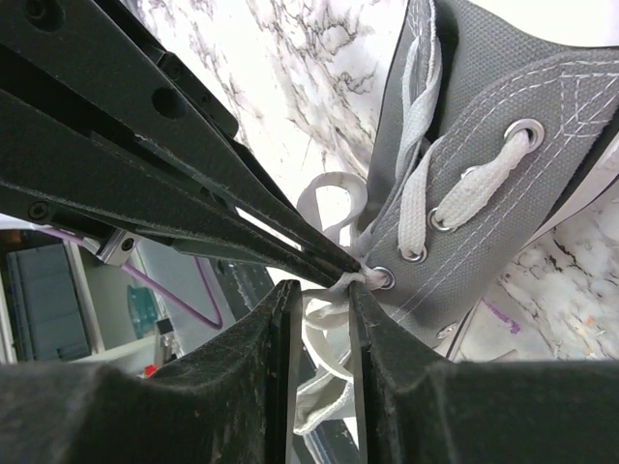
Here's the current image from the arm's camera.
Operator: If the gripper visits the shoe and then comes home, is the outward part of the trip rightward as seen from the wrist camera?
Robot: yes
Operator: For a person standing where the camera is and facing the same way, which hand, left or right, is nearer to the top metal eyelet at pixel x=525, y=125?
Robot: right
